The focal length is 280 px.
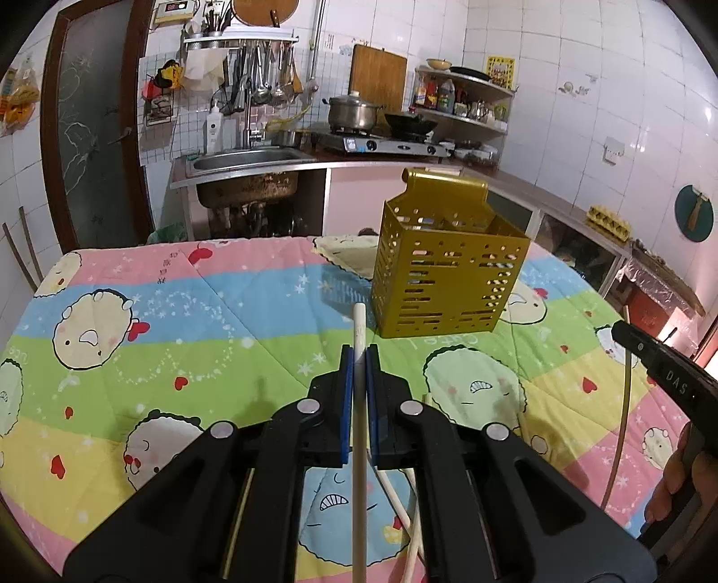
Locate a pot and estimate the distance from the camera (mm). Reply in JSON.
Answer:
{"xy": [352, 111], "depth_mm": 1124}

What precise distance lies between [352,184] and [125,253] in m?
1.01

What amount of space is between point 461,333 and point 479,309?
3.9 centimetres

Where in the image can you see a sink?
[246, 161]

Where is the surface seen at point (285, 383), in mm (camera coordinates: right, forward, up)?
(-66, 231, -87)

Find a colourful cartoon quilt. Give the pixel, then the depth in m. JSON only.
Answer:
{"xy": [180, 314], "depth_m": 0.271}

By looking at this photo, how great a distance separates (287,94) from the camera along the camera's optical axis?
3.813ft

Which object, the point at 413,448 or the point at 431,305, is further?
the point at 431,305

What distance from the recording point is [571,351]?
0.927 feet

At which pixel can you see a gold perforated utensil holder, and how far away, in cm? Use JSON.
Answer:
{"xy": [448, 278], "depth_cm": 26.3}

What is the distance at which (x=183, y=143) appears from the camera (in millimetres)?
1060

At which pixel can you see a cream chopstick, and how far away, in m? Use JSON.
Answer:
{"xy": [359, 328], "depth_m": 0.129}

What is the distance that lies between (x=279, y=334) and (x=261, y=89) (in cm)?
132.1

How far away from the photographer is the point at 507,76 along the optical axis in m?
1.40

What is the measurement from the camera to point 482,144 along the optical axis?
1757 mm

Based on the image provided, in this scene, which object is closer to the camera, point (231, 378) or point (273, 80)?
point (231, 378)

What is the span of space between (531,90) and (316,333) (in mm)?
2172

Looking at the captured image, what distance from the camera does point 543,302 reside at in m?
0.37

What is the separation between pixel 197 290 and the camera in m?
0.31

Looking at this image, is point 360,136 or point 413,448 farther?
point 360,136

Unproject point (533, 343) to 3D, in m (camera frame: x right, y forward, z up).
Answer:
(0.222, 0.297, -0.074)

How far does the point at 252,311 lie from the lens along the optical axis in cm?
29.5
